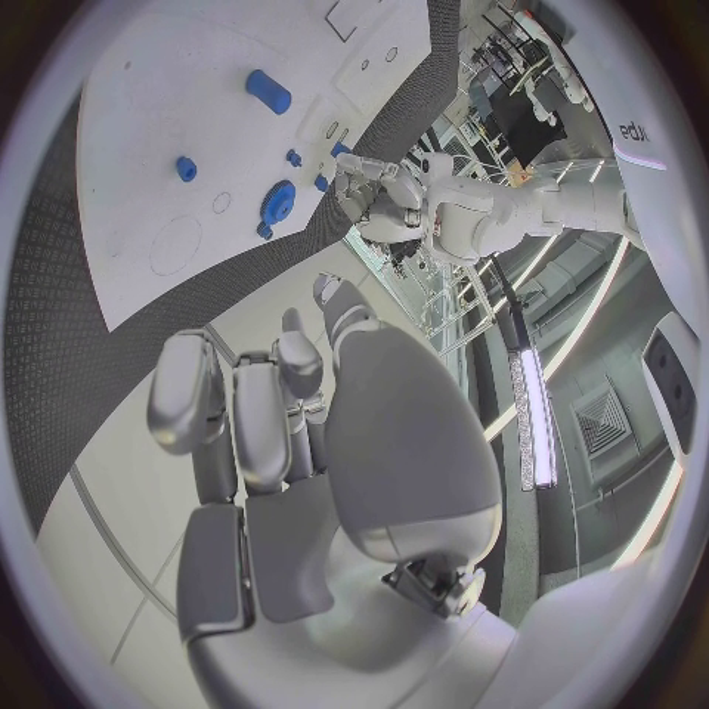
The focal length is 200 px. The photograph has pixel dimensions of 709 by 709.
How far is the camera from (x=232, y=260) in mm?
276

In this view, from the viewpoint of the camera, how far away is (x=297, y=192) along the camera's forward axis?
0.284m

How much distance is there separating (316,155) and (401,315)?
106.8cm

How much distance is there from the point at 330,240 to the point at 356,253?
2.125ft

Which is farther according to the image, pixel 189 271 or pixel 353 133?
pixel 353 133

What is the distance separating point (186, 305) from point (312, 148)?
0.257 m

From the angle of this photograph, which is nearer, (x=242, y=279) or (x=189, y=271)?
(x=189, y=271)

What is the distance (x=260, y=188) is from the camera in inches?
8.17

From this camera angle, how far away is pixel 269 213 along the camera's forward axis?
0.795ft

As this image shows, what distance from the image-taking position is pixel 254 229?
0.871 feet

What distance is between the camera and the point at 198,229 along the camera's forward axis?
0.167m

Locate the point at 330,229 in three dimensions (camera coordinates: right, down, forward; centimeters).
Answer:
(-5.5, -31.9, 58.7)

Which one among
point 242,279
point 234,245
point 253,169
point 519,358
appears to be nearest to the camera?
point 253,169

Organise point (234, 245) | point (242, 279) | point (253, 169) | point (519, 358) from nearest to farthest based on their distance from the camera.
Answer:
point (253, 169)
point (234, 245)
point (242, 279)
point (519, 358)

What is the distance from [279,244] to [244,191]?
0.198 m

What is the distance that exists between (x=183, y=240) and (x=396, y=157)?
61.1 centimetres

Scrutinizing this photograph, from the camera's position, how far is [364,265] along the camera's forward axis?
4.256 ft

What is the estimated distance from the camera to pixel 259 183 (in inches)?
7.81

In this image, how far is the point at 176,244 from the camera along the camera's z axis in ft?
0.495

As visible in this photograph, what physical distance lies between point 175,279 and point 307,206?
0.886ft

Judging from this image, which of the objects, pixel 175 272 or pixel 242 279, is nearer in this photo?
pixel 175 272

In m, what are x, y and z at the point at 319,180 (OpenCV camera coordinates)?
(-0.047, -0.240, 0.292)

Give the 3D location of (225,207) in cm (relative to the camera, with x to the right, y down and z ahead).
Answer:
(-14.0, -13.6, 18.0)
